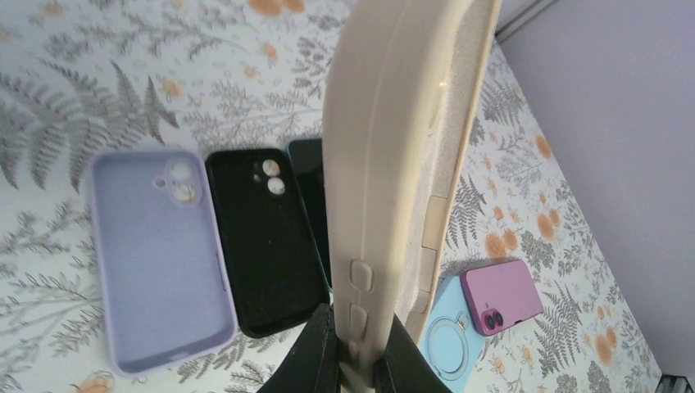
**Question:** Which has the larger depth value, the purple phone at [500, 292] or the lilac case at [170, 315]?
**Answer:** purple phone

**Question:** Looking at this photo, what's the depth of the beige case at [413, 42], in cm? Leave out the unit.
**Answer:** 4.7

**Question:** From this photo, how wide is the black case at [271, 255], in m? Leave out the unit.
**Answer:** 0.076

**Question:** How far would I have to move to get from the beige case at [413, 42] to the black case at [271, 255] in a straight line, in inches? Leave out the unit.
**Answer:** 10.3

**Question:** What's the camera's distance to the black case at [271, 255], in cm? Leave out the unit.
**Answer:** 29.0

